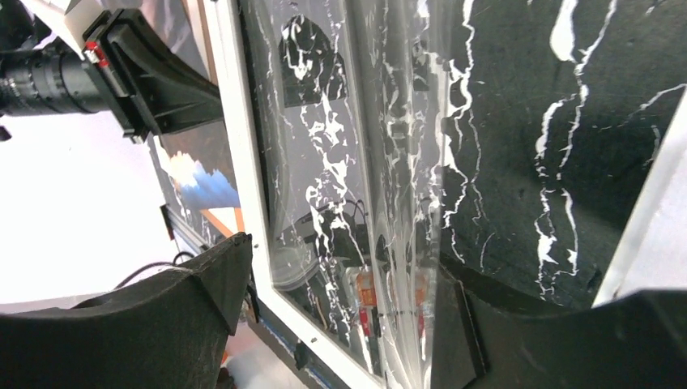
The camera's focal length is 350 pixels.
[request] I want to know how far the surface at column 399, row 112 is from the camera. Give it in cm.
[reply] 21.4 cm
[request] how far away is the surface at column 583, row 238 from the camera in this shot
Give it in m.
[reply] 0.161 m
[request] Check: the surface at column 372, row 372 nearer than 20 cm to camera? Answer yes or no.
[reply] no
